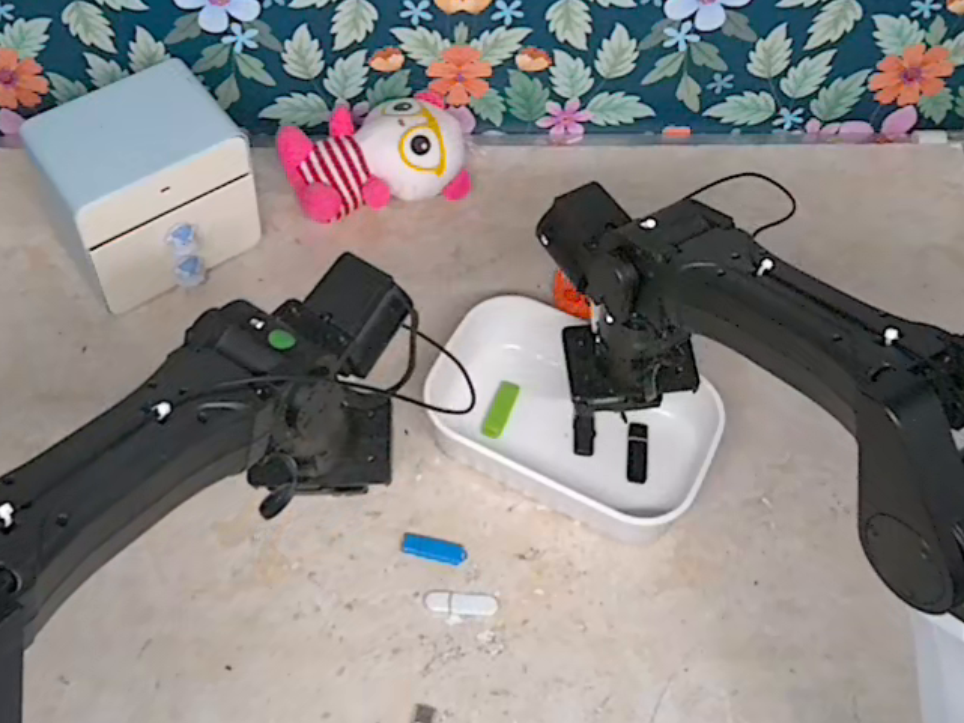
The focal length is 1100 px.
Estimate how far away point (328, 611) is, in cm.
89.9
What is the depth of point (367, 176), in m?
1.123
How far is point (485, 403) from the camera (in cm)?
101.2
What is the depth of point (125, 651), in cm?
88.5
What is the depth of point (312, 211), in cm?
111.9
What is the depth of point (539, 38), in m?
1.163
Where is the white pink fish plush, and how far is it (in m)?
(384, 154), 1.119 m
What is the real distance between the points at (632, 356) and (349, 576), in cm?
30.6
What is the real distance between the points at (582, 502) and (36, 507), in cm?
51.6
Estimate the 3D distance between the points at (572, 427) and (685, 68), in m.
0.440
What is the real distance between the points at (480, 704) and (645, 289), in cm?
36.5
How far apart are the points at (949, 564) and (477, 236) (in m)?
0.669
